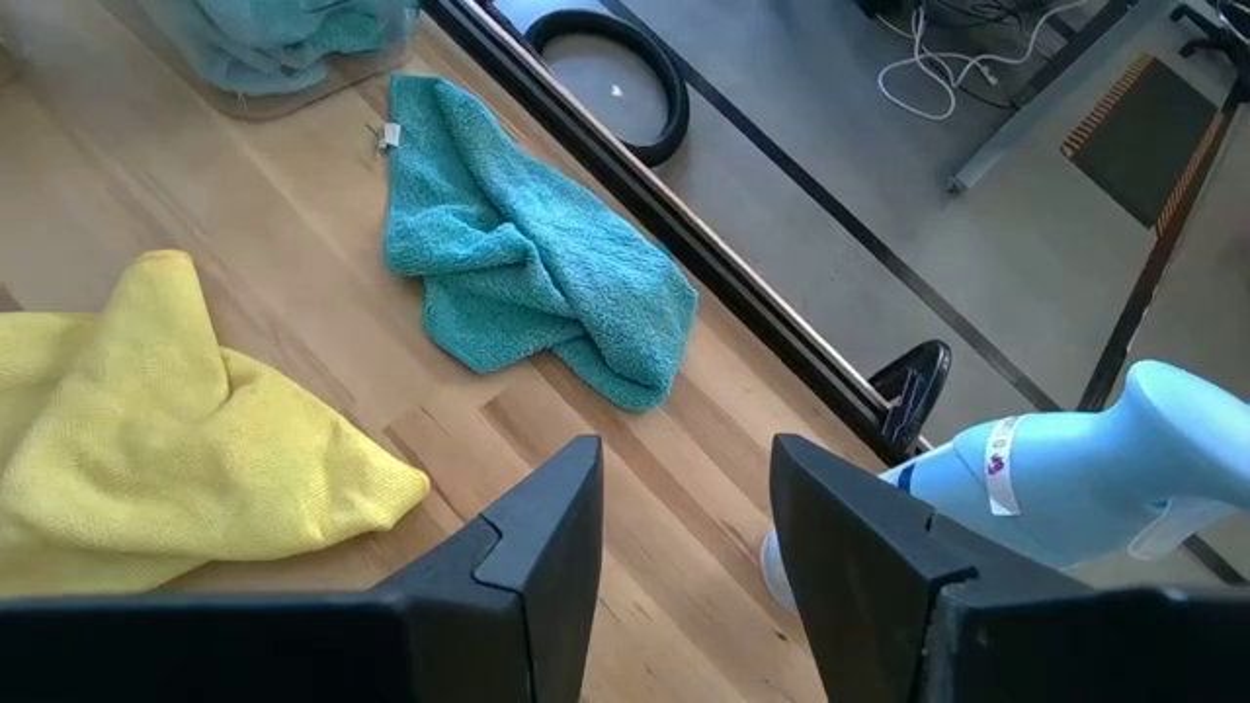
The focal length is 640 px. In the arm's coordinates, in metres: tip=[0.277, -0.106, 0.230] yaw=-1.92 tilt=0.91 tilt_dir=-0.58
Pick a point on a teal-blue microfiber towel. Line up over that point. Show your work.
Teal-blue microfiber towel: pixel (549, 280)
Where the gripper would land: (518, 625)
Error right in the picture ≈ -0.003 m
Error up in the picture ≈ 0.184 m
Picture right, in the arm's axes = (cos(yaw), sin(yaw)) = (cos(-1.92), sin(-1.92)) = (-0.342, -0.940)
Picture up, in the arm's axes = (-sin(yaw), cos(yaw)) = (0.940, -0.342)
Move = error right * picture right + error up * picture up = -0.003 * (-0.342, -0.940) + 0.184 * (0.940, -0.342) = (0.174, -0.060) m
New position = tip + move = (0.277, -0.106) + (0.174, -0.060) = (0.451, -0.166) m
Distance to move = sqrt(0.174^2 + (-0.060)^2) = 0.184 m
Lined up before the move (within 0.02 m)? 0.184 >= 0.02, so no
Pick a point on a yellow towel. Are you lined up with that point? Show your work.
Yellow towel: pixel (184, 465)
Where the gripper would land: (518, 625)
Error right in the picture ≈ -0.155 m
Error up in the picture ≈ 0.053 m
Picture right, in the arm's axes = (cos(yaw), sin(yaw)) = (cos(-1.92), sin(-1.92)) = (-0.342, -0.940)
Picture up, in the arm's axes = (-sin(yaw), cos(yaw)) = (0.940, -0.342)
Move = error right * picture right + error up * picture up = -0.155 * (-0.342, -0.940) + 0.053 * (0.940, -0.342) = (0.103, 0.128) m
New position = tip + move = (0.277, -0.106) + (0.103, 0.128) = (0.380, 0.022) m
Distance to move = sqrt(0.103^2 + 0.128^2) = 0.164 m
Lined up (within 0.02 m)? 0.164 >= 0.02, so no
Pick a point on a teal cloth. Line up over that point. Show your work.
Teal cloth: pixel (254, 45)
Where the gripper would land: (518, 625)
Error right in the picture ≈ -0.188 m
Error up in the picture ≈ 0.294 m
Picture right, in the arm's axes = (cos(yaw), sin(yaw)) = (cos(-1.92), sin(-1.92)) = (-0.342, -0.940)
Picture up, in the arm's axes = (-sin(yaw), cos(yaw)) = (0.940, -0.342)
Move = error right * picture right + error up * picture up = -0.188 * (-0.342, -0.940) + 0.294 * (0.940, -0.342) = (0.341, 0.076) m
New position = tip + move = (0.277, -0.106) + (0.341, 0.076) = (0.618, -0.030) m
Distance to move = sqrt(0.341^2 + 0.076^2) = 0.349 m
Lined up before the move (within 0.02 m)? 0.349 >= 0.02, so no
